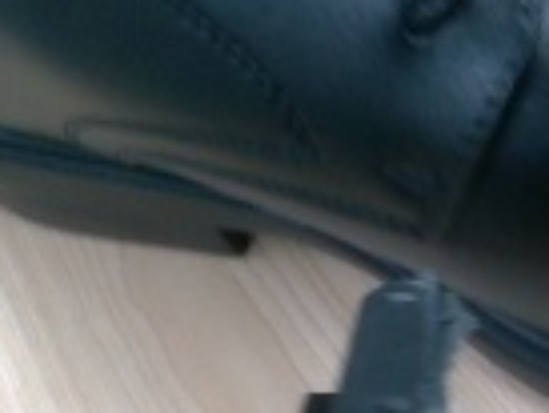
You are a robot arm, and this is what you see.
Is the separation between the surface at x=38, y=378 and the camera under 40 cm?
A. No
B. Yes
B

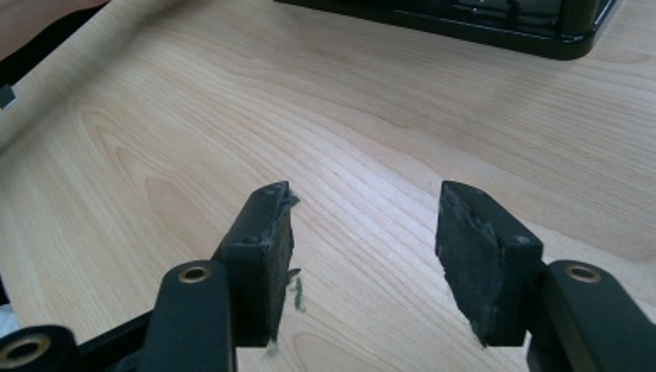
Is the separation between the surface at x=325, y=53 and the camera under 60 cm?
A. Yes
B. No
A

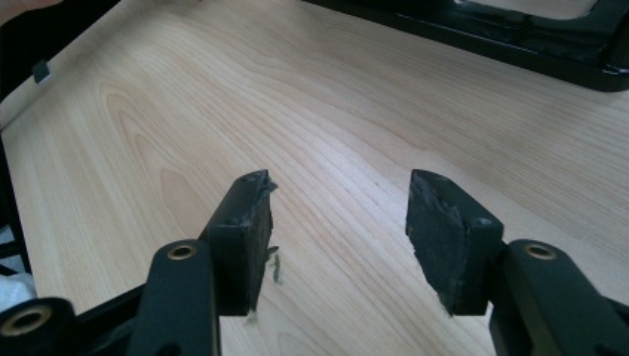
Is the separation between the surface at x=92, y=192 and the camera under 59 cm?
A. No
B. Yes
B

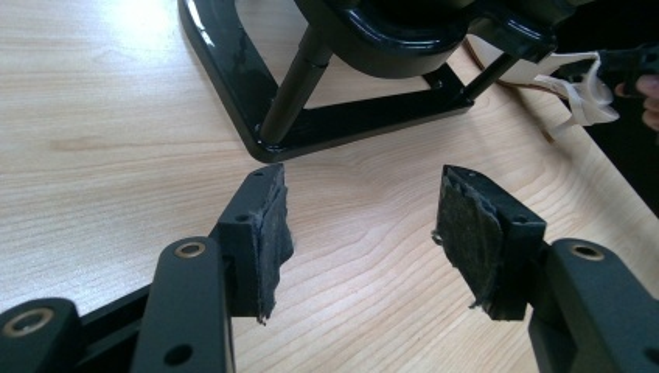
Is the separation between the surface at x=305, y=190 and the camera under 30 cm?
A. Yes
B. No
A

